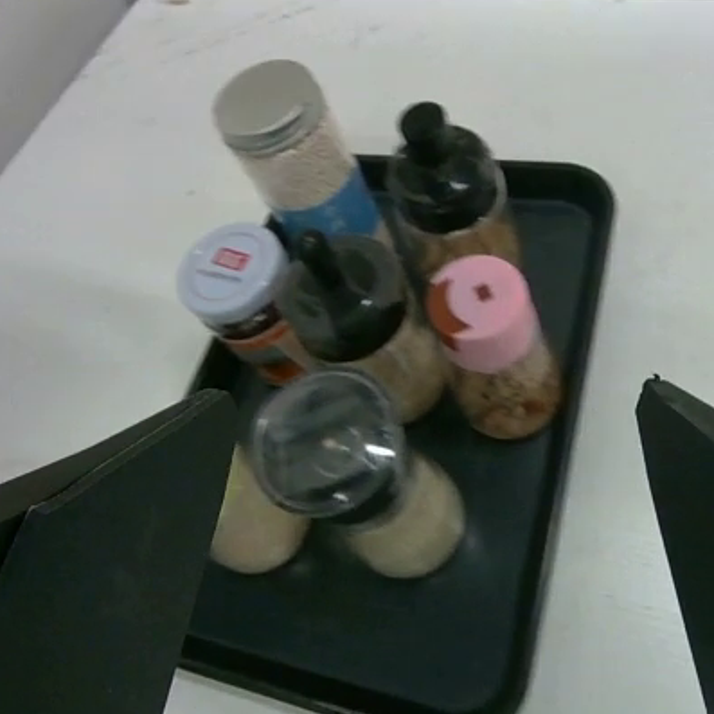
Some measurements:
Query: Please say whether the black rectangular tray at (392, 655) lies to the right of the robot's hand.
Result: no
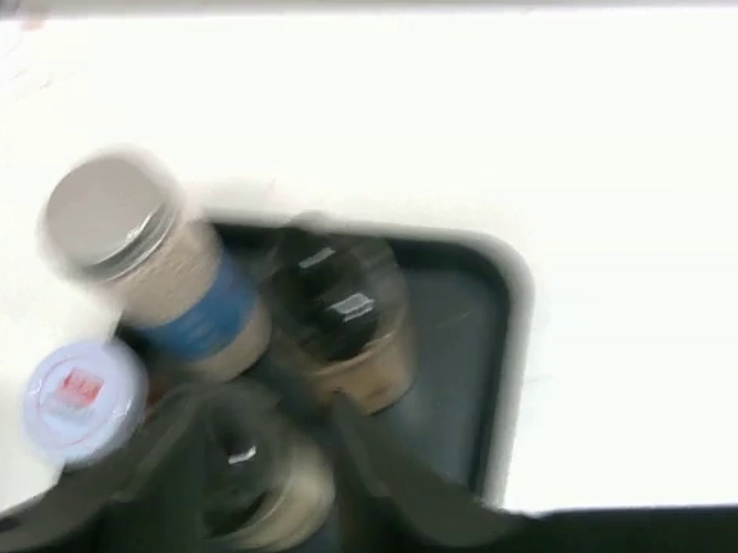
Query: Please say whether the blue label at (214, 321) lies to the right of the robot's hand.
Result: no
